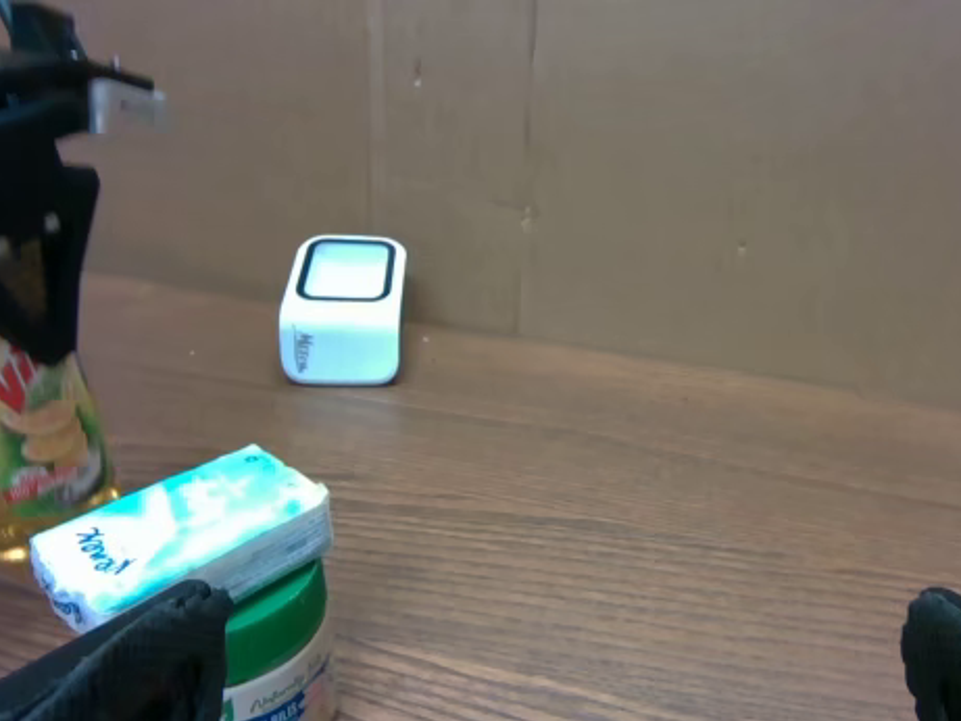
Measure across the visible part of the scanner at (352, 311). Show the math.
True size: about 9.0 cm
Edges: (281, 307), (402, 314)
Size in the image = sqrt((402 - 281)^2 + (314 - 307)^2) = 121 px
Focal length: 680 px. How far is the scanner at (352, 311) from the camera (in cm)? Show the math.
Depth = focal length * true size / size in the image = 680 * 9.0 / 121 = 50.6 cm
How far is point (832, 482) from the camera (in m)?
0.47
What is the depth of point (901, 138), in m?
0.53
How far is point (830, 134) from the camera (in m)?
0.53
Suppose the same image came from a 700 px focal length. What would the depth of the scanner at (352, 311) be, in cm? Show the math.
Depth = focal length * true size / size in the image = 700 * 9.0 / 121 = 52.1 cm
